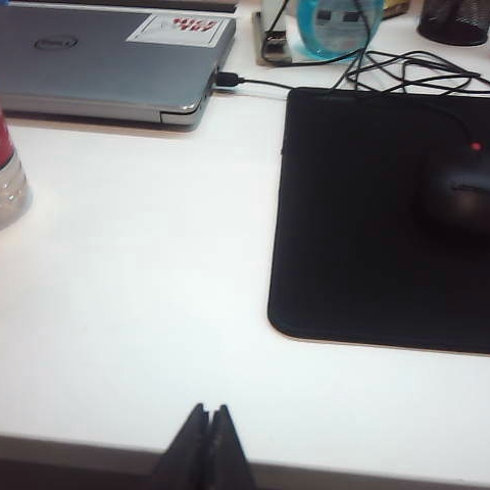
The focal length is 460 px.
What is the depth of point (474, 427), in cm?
19.3
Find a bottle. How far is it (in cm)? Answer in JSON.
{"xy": [337, 28], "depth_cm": 46.8}
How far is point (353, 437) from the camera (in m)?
0.189
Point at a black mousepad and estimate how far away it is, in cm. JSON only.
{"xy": [362, 275], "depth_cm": 25.4}
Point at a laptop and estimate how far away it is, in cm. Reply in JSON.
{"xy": [144, 66], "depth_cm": 41.7}
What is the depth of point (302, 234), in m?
0.279
